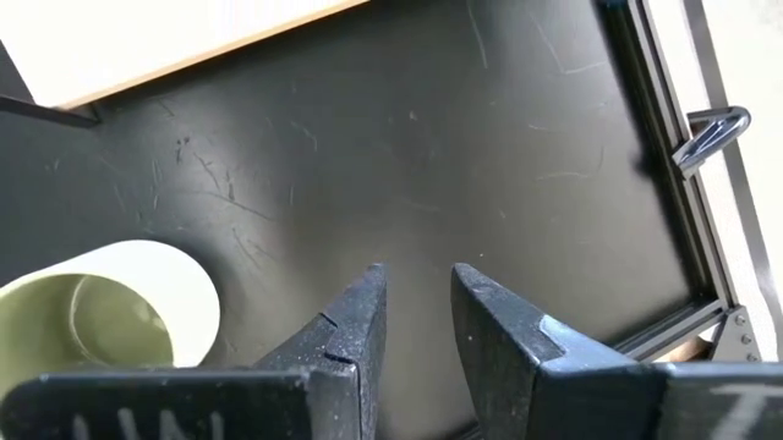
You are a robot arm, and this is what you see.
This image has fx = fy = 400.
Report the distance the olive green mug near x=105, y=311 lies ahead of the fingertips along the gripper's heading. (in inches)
5.4in.
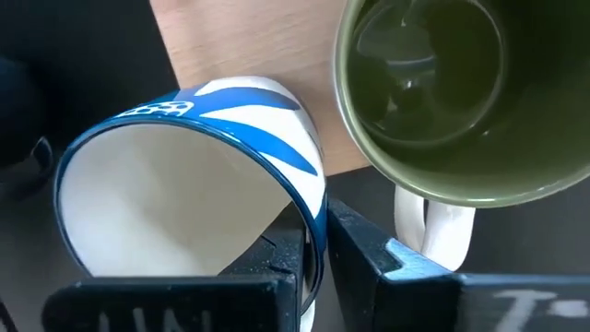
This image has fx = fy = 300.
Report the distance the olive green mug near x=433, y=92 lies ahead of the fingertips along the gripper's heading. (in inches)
2.8in.
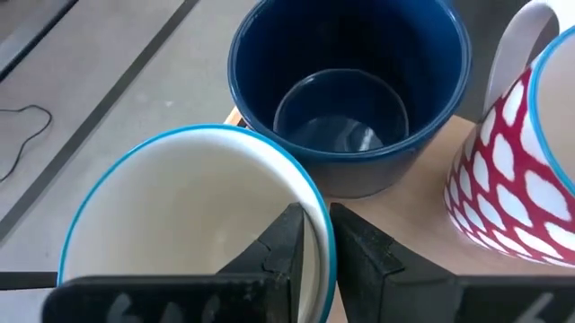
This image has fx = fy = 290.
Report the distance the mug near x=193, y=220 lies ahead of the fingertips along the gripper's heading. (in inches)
1.0in.
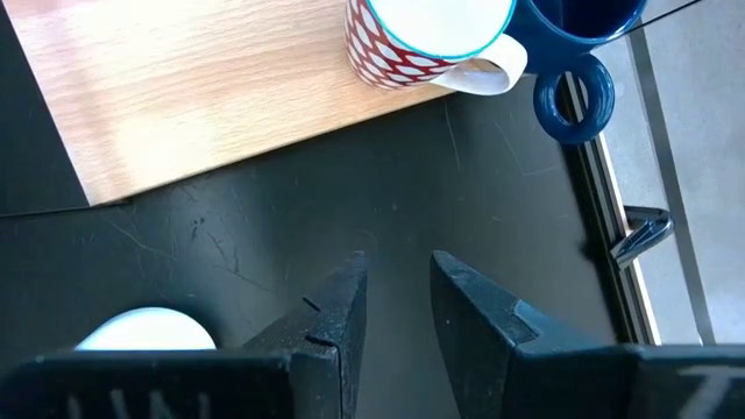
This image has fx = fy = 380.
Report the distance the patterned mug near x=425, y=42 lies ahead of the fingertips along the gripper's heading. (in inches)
4.4in.
